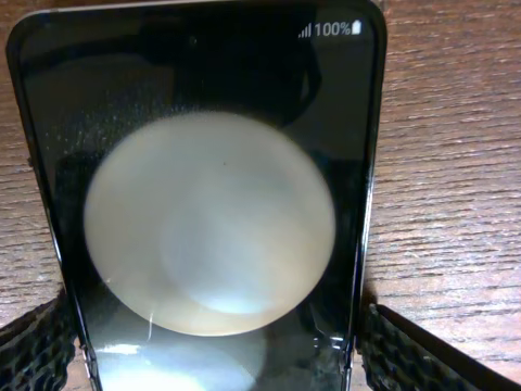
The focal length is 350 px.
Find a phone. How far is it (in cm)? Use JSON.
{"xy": [121, 65], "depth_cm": 7.2}
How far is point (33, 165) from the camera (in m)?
0.082
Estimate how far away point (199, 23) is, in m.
0.069
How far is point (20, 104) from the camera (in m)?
0.076
